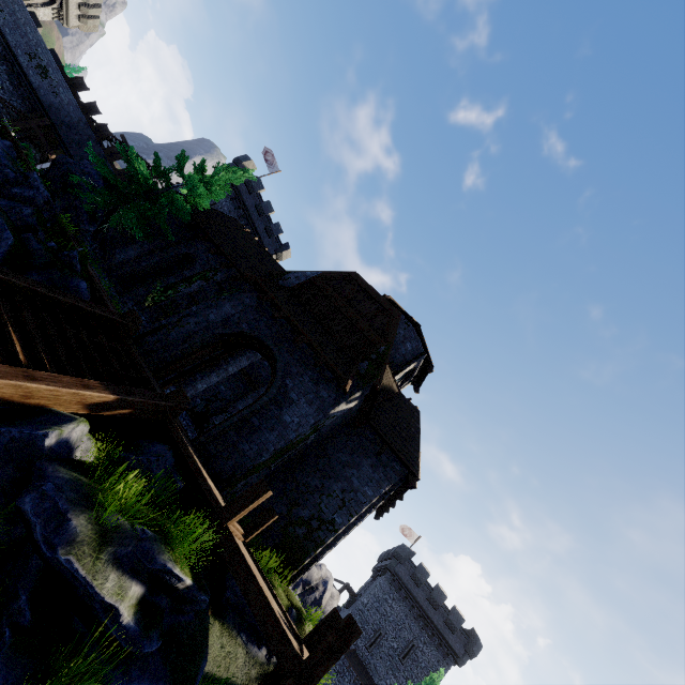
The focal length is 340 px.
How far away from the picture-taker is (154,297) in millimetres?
16766

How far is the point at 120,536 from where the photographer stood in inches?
194

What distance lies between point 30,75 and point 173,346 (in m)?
35.9

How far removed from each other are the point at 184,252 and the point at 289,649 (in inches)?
728

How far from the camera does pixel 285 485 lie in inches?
499

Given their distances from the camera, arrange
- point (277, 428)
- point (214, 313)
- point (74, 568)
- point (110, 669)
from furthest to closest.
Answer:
point (214, 313) → point (277, 428) → point (110, 669) → point (74, 568)

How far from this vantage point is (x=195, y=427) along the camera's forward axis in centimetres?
1881

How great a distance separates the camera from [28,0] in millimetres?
31703

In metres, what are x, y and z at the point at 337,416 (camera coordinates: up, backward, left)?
(-2.82, -13.00, 0.18)

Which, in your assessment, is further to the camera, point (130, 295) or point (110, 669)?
point (130, 295)

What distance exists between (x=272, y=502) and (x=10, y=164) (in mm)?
13786

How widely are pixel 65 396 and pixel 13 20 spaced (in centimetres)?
4256

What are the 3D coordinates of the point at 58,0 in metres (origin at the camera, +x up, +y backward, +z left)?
(32.26, -32.31, 26.81)

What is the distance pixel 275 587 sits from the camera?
9695 millimetres

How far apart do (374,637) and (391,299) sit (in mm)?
36635

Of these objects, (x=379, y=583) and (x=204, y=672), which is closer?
(x=204, y=672)

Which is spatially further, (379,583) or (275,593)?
(379,583)

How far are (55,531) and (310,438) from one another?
27.5 ft

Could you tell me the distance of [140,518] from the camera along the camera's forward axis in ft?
17.7

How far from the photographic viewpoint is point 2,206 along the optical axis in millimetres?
8859

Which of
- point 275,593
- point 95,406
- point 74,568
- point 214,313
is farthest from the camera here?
point 214,313

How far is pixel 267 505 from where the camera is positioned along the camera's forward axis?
12219mm

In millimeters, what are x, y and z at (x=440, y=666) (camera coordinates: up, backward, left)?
(-32702, -34594, -9892)
